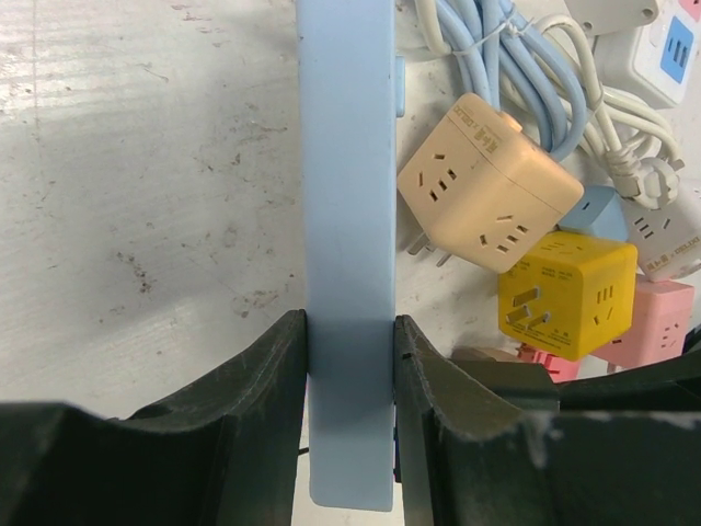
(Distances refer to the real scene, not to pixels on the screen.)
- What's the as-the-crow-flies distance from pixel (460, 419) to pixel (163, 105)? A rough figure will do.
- Around 164 mm.
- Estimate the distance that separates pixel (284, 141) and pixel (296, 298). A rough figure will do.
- Around 73 mm.
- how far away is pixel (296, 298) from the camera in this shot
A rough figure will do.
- Around 230 mm.
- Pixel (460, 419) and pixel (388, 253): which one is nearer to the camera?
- Pixel (460, 419).
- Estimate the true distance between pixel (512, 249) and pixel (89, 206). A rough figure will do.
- Around 178 mm.
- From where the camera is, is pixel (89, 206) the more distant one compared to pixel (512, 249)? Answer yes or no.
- No.
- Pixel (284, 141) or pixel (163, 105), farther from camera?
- Pixel (284, 141).
